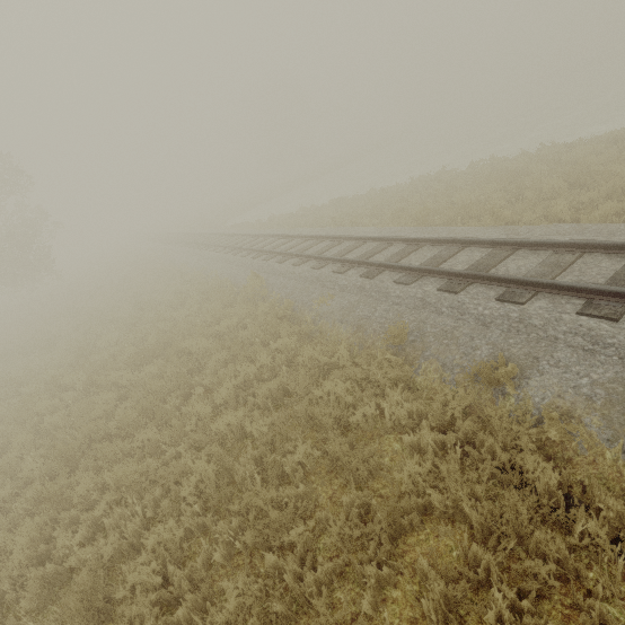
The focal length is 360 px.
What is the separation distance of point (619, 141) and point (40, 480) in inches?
779

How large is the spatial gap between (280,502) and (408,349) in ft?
10.6

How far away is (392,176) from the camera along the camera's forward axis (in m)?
29.6

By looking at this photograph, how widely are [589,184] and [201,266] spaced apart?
16131mm

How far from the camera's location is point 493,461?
4090mm

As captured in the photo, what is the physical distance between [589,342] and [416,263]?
4.45 metres

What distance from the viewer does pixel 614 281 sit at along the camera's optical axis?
5543mm

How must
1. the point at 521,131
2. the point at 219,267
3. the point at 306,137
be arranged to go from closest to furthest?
the point at 219,267 < the point at 521,131 < the point at 306,137

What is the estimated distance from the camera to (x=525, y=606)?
10.2 ft

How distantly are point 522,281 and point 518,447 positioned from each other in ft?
10.1

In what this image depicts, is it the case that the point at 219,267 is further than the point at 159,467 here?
Yes

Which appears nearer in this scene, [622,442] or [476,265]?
[622,442]

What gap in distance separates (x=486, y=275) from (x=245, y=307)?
6.36 meters

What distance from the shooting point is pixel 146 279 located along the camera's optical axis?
2056 cm

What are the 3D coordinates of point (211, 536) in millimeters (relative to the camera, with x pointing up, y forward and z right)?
(-2968, 4914, -1351)

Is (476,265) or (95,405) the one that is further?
(95,405)

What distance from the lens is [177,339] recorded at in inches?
424

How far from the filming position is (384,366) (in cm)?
599

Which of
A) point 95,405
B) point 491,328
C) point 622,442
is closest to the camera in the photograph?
point 622,442

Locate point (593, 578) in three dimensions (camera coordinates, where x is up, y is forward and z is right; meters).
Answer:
(-2.30, 3.28, 2.44)

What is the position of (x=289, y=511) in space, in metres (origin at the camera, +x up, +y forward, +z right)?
(-2.30, 4.29, -0.27)
